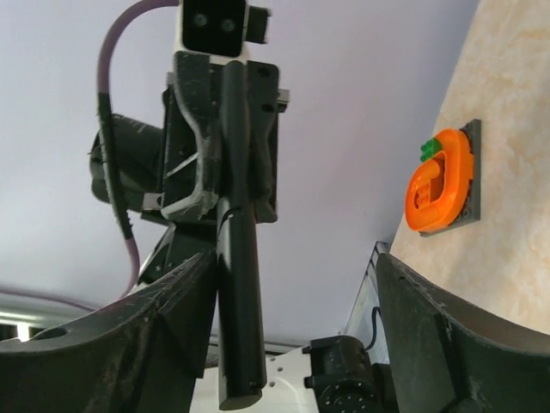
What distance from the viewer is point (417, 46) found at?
0.564 meters

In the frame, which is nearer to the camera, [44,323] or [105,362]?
[105,362]

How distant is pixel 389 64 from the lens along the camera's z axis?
1.893 feet

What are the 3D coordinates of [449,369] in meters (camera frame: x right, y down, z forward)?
(0.036, 0.033, 0.073)

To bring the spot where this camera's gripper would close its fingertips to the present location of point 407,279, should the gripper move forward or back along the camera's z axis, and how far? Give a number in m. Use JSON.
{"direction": "back", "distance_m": 0.042}

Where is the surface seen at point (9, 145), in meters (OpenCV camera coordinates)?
(-0.440, -0.101, 0.651)

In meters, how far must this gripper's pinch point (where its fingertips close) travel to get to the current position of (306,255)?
0.589

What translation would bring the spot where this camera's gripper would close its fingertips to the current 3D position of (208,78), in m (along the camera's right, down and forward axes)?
(-0.047, -0.096, 0.072)

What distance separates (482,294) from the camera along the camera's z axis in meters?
0.379

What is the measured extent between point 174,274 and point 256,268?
0.095 ft

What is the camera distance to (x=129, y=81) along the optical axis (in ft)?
1.974

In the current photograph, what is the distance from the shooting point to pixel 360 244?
718 millimetres

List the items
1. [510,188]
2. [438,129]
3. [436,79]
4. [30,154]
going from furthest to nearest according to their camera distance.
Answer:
[30,154]
[436,79]
[438,129]
[510,188]

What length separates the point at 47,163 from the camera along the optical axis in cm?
66.2

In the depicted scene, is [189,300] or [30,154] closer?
[189,300]

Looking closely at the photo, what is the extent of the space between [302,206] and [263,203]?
0.525 meters

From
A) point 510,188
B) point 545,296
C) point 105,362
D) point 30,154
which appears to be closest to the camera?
point 105,362

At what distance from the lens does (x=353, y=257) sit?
0.730 meters

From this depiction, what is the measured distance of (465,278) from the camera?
1.357 ft

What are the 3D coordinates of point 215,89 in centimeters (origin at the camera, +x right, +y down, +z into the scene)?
(-3.4, -6.8, 22.1)

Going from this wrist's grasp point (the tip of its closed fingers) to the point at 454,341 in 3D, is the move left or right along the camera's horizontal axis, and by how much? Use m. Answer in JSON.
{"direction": "right", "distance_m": 0.027}

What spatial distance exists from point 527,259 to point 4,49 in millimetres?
744

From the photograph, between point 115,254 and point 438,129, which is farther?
point 115,254

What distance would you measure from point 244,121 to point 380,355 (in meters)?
0.549

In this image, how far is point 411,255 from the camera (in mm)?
565

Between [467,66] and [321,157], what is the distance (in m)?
0.262

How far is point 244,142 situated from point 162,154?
0.089 meters
